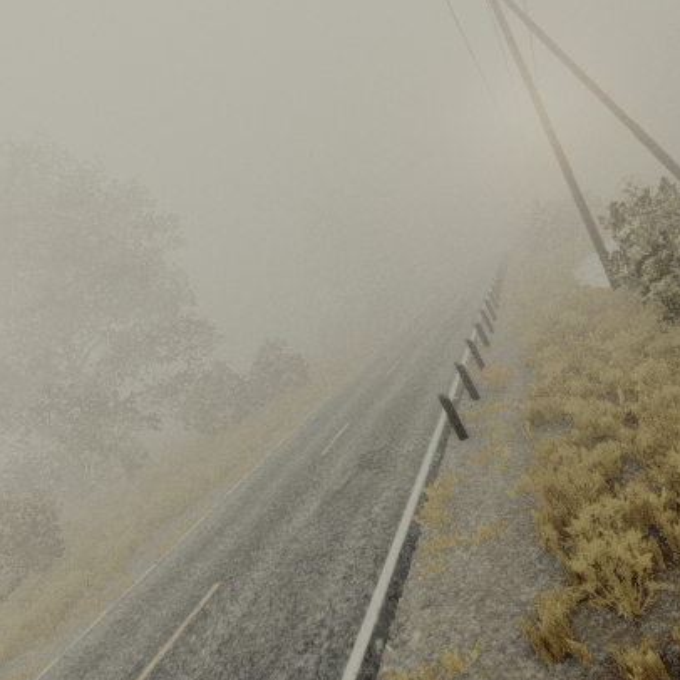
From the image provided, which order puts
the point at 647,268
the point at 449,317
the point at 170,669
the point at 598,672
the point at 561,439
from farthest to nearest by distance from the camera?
the point at 449,317 > the point at 647,268 > the point at 561,439 > the point at 170,669 > the point at 598,672

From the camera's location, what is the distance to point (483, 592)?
6.47 meters

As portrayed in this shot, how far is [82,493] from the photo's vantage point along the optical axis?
32.8 m

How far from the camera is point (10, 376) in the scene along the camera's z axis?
1004 inches

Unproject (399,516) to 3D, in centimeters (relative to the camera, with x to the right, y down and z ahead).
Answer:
(101, 283, 909)

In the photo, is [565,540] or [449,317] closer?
[565,540]

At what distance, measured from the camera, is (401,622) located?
6.71 meters

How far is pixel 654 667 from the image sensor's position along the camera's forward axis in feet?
14.0

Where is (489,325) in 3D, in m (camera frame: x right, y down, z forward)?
(5.87, -0.62, 20.53)

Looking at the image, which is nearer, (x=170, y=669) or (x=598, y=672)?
(x=598, y=672)

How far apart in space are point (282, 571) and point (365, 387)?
12.5 m

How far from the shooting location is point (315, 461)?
573 inches

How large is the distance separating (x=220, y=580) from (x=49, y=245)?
21.1m

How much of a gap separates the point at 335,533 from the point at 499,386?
19.4 feet

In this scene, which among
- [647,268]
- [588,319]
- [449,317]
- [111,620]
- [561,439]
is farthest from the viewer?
[449,317]

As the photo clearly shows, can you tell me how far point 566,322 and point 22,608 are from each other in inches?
659

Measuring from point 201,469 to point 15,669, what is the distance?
10.6 metres

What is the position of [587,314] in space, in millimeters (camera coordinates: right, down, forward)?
(7383, -807, 15511)

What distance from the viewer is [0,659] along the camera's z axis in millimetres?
13194

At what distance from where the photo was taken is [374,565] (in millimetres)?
8007

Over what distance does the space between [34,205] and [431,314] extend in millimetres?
23472

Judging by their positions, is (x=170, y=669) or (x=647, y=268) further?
(x=647, y=268)

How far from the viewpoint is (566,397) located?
9736 mm
